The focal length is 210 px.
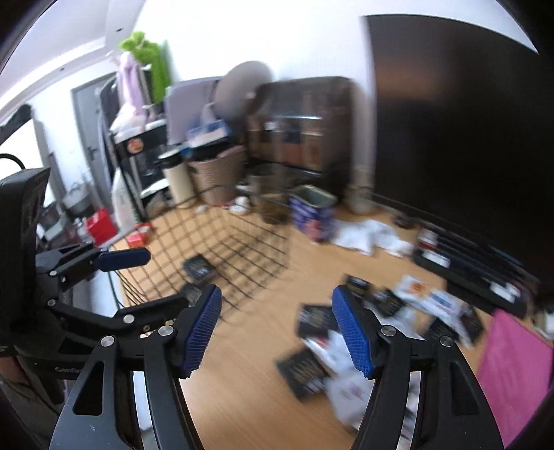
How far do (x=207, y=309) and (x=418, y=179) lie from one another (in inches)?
12.69

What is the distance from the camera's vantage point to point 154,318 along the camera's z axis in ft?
0.357

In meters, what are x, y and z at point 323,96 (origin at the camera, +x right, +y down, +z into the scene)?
(0.097, -0.279, 0.368)

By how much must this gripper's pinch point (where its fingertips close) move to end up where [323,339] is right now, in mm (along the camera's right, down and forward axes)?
(62, 105, 124)

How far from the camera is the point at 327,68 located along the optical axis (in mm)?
400

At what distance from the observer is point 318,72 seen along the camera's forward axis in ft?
1.383

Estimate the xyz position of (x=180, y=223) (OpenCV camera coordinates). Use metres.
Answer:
(-0.264, -0.026, 0.548)

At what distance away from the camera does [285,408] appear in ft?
0.608

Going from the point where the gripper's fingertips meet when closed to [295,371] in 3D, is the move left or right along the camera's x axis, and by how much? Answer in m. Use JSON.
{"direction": "right", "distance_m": 0.021}

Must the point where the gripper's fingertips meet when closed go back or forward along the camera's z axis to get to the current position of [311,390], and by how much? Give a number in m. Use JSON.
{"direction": "forward", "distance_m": 0.057}

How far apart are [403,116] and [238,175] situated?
0.440 meters

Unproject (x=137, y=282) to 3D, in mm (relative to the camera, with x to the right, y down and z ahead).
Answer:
(-287, 103, 367)

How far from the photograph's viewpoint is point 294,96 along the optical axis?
1.338ft

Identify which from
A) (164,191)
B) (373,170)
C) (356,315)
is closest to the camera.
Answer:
(356,315)

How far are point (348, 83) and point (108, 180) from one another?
4.712 feet

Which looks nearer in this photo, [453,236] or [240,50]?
[453,236]

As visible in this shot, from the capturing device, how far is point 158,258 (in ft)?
1.428

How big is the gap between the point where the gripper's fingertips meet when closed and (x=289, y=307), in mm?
196

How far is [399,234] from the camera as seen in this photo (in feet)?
1.342

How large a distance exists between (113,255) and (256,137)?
45.0cm

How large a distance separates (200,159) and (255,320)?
1.390 feet

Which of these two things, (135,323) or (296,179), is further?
(296,179)

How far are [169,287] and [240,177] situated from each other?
1.138 ft

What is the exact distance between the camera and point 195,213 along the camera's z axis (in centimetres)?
57.6

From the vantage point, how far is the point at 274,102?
43.9 cm

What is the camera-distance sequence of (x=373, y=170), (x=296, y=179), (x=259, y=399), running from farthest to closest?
1. (x=296, y=179)
2. (x=373, y=170)
3. (x=259, y=399)

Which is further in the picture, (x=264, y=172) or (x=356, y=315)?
(x=264, y=172)
